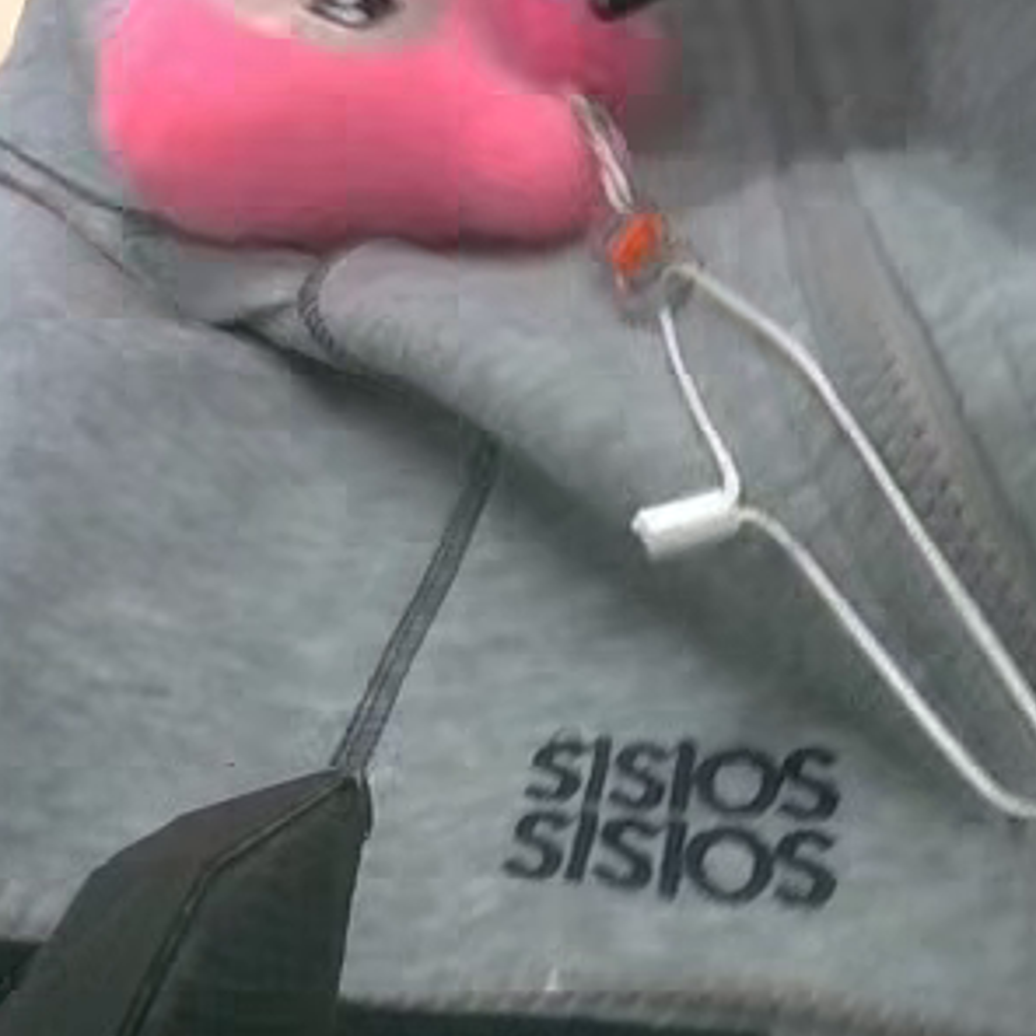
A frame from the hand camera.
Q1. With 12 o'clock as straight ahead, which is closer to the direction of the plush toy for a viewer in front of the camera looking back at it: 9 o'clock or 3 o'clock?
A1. 3 o'clock.

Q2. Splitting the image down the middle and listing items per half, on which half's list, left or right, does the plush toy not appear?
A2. Right.

